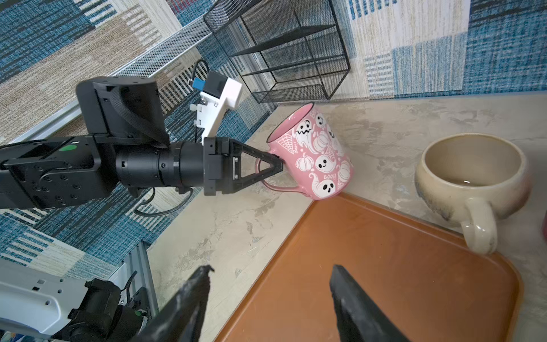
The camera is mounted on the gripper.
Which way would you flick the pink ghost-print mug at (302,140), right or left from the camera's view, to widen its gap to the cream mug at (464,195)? left
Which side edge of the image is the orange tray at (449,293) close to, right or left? right
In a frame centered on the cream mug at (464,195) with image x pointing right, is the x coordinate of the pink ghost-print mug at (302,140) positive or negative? negative
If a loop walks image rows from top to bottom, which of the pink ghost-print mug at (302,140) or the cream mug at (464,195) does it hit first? the pink ghost-print mug
